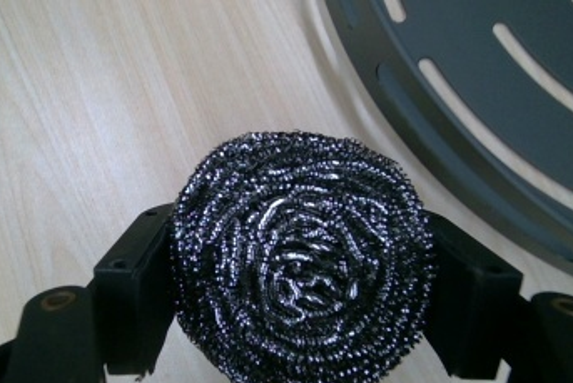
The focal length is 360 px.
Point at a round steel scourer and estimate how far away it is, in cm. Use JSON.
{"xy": [303, 241], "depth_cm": 7.5}
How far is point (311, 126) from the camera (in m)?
0.17
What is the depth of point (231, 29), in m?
0.18
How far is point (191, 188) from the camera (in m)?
0.08
